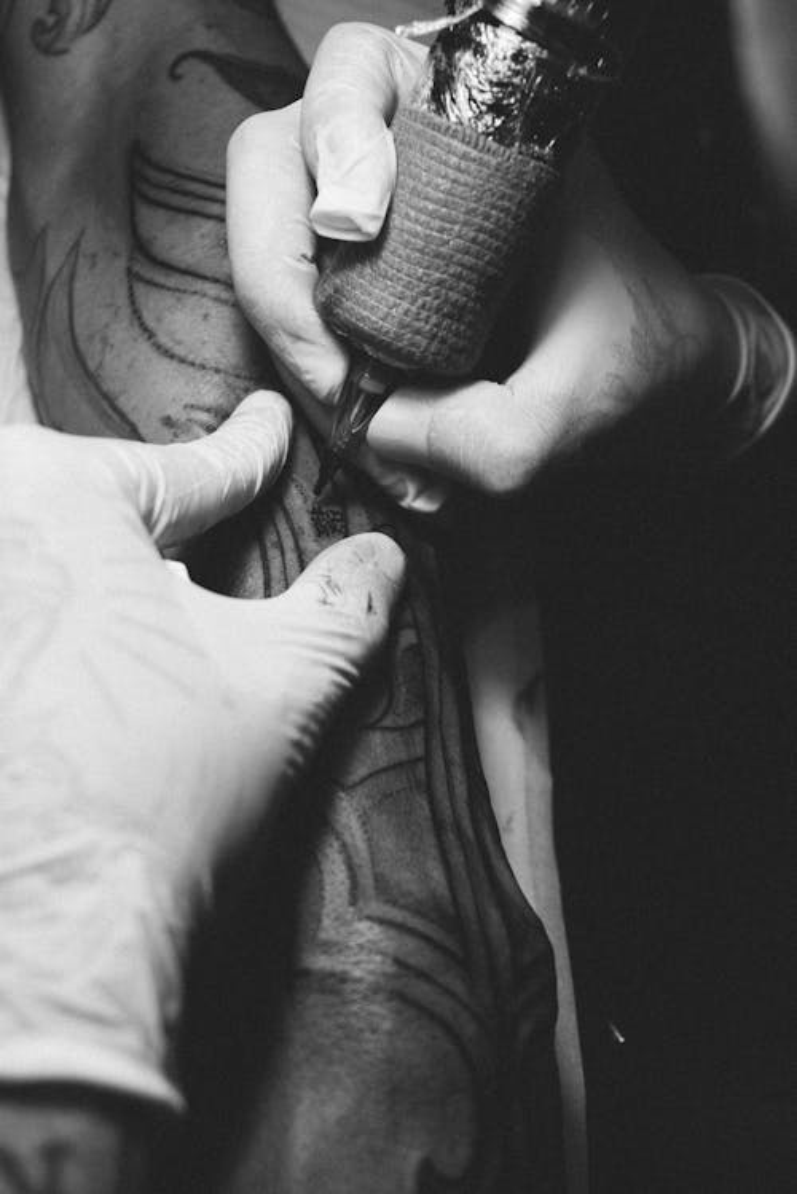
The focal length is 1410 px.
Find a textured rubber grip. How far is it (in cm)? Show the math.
Location: (437, 247)
Opposite edges: (380, 359), (491, 142)
Size in pixels = √((491 − 380)² + (359 − 142)²) = 244 px
Real size ≈ 5.8 cm
Depth = focal length × real size / size in pixels = 1410 × 5.8 / 244 = 33.5 cm
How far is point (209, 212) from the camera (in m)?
0.41
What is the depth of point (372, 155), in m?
0.34
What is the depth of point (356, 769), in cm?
36.7
